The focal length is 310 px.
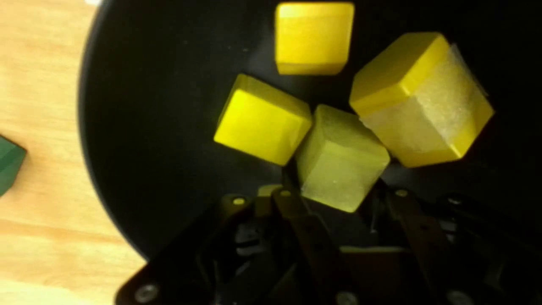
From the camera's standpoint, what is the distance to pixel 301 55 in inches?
4.48

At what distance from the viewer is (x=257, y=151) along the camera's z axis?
0.137 m

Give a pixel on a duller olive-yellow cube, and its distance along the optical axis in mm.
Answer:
(340, 161), 125 mm

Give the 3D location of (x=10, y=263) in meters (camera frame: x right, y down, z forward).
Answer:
(-0.206, 0.086, 0.245)

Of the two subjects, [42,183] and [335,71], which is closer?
[335,71]

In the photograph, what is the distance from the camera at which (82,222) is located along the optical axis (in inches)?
8.40

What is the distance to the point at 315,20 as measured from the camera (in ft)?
0.348

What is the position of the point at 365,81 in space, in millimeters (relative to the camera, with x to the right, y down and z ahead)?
(36, -29, 122)

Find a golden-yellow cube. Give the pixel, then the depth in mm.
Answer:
[417,101], 104 mm

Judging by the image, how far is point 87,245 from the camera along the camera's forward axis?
0.748 ft

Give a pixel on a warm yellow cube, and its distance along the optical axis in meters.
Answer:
(313, 40), 0.110 meters

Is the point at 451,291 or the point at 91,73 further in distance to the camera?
the point at 91,73

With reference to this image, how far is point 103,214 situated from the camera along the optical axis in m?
0.208

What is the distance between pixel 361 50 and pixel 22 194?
22.3cm

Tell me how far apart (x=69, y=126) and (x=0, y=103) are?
0.035 meters

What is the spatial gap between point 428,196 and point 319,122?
2.84 inches

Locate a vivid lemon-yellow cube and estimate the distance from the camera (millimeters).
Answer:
(262, 122), 130 millimeters

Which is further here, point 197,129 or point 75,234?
point 75,234

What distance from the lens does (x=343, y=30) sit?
0.353 ft

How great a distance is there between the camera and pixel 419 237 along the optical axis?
3.63 inches

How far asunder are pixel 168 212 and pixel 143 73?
0.066m
